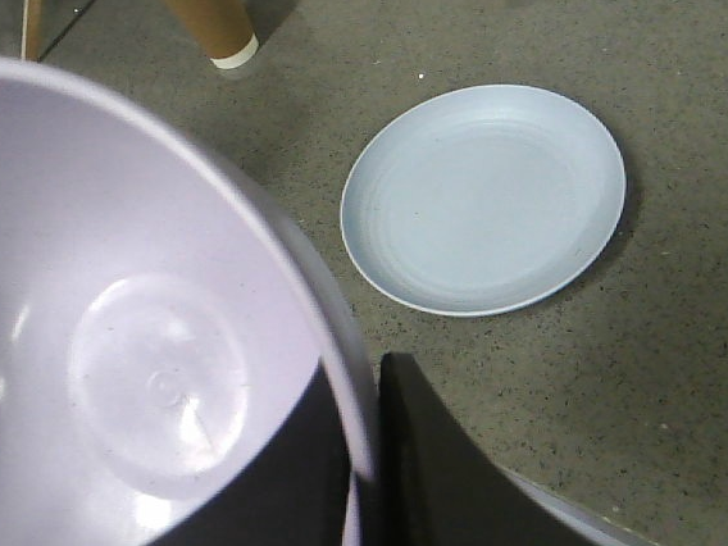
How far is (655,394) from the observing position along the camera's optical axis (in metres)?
0.41

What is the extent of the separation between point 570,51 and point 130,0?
2.098 feet

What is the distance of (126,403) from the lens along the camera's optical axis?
166 mm

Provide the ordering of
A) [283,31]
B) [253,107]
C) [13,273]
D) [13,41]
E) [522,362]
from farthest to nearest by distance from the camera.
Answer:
[13,41] → [283,31] → [253,107] → [522,362] → [13,273]

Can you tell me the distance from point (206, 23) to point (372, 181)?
0.29 metres

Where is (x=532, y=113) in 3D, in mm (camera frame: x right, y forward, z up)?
(145, 534, 137)

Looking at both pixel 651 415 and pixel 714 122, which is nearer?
pixel 651 415

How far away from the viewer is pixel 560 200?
0.49 m

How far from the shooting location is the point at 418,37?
66.1 centimetres

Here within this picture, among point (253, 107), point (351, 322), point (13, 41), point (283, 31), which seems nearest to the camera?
point (351, 322)

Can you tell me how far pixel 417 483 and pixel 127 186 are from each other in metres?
0.10

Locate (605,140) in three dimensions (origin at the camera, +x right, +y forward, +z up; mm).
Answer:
(187, 484, 103)

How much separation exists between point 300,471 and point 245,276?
0.239 ft

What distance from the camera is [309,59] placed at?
2.291 ft

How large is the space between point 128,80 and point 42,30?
0.26 metres

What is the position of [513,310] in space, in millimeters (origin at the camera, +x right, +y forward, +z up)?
(111, 468, -28)

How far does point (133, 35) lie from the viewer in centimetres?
84.0

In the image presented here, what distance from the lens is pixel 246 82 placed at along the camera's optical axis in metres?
0.71

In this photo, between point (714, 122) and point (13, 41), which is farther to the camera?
point (13, 41)

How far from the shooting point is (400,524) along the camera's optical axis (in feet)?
0.26

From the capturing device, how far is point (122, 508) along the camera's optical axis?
0.539 feet

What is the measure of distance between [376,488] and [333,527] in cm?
2.8

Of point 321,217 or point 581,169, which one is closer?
point 581,169
